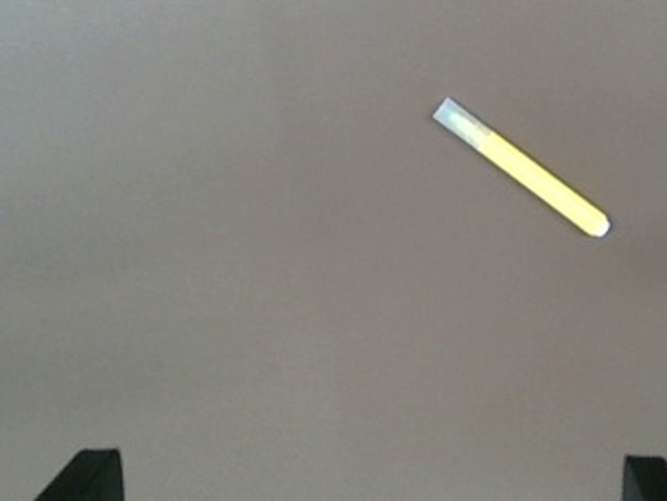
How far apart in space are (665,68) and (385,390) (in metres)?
0.279

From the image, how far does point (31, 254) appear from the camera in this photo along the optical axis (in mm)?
595

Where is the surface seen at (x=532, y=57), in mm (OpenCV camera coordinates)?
(122, -118, 500)

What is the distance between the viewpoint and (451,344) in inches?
22.27

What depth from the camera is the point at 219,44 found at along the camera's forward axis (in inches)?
20.87

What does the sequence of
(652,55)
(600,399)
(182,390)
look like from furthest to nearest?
(182,390), (600,399), (652,55)

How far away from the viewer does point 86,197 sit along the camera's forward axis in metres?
0.576

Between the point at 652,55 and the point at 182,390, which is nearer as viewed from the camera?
the point at 652,55

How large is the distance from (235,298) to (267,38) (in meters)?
0.174

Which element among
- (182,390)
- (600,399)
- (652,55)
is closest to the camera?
(652,55)

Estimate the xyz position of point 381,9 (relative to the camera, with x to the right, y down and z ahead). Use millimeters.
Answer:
(30, -147, 506)

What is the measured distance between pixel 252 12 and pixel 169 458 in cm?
31.6

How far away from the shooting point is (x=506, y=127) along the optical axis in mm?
516

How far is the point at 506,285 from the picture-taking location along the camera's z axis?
0.547 meters

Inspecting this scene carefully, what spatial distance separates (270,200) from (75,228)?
0.133m

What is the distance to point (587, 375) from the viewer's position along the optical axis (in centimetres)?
55.7

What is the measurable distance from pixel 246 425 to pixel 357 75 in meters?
0.255

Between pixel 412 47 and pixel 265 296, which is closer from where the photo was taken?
pixel 412 47

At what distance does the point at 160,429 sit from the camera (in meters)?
0.621

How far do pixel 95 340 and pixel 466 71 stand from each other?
311mm

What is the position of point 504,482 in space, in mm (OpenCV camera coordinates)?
(119, 159, 591)

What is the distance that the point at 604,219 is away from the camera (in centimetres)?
52.0

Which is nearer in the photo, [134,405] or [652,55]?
[652,55]
